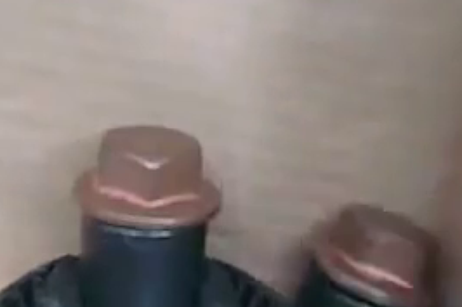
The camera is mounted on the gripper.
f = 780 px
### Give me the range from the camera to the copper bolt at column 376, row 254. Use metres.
Roughly 0.122 metres

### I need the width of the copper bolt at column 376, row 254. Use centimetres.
Roughly 1.8 centimetres

